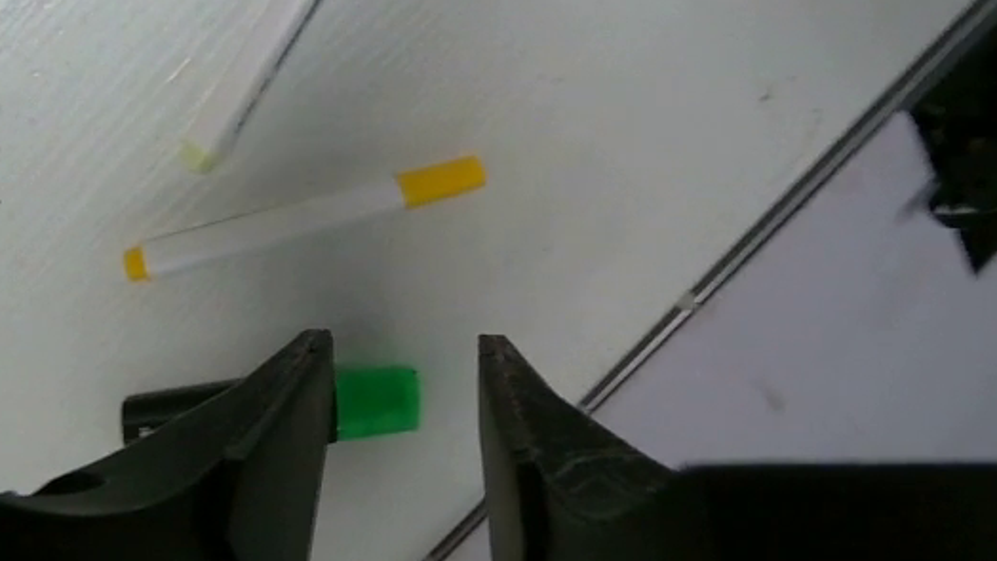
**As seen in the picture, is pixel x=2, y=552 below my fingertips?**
yes

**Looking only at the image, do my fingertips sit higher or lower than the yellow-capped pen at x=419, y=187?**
lower

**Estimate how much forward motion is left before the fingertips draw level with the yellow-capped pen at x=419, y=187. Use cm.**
10.3

